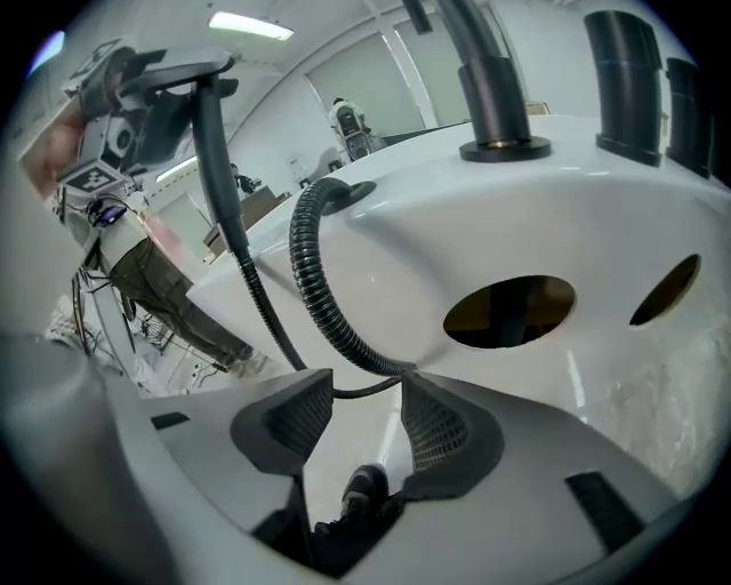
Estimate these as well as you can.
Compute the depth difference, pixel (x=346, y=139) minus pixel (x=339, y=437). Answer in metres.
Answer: 1.57 m, approximately.
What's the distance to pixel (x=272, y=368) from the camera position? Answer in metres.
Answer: Looks like 0.81 m.
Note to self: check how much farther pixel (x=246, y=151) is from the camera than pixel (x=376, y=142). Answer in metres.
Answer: Pixel (x=246, y=151) is 0.91 m farther back.
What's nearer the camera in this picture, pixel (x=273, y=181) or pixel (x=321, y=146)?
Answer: Pixel (x=321, y=146), I think.
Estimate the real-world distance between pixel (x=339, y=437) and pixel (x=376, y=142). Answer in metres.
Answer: Around 3.48 m, point to point.
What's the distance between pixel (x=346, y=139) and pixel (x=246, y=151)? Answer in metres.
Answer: approx 3.39 m
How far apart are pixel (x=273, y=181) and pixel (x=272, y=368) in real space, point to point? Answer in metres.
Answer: Estimated: 4.74 m.
